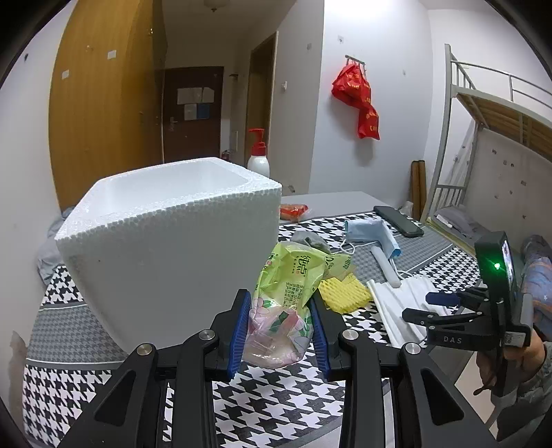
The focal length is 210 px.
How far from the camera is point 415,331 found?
0.727 feet

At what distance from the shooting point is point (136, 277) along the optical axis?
4.73 inches

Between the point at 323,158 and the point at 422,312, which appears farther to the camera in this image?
the point at 323,158

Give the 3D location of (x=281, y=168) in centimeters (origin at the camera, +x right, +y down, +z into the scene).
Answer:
(3.6, -65.4, 185.5)

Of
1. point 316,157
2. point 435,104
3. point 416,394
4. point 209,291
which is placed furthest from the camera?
point 435,104

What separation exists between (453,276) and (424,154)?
91.46 inches

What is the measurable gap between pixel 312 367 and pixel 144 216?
0.203 meters

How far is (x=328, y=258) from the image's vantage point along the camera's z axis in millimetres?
116

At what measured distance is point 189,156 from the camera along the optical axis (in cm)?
332.4

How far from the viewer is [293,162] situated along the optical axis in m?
1.658

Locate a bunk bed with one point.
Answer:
(483, 121)

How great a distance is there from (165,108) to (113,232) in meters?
3.837

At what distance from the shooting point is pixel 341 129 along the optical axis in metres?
1.368

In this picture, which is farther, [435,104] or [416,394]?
[435,104]

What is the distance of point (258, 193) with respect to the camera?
5.83 inches

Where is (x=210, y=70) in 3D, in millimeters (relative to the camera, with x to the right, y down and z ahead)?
(-1149, -2896, 2620)

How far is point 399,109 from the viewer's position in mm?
1454

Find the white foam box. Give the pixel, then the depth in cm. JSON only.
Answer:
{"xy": [173, 248], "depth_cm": 12.9}

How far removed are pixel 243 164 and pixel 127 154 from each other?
188.2 centimetres
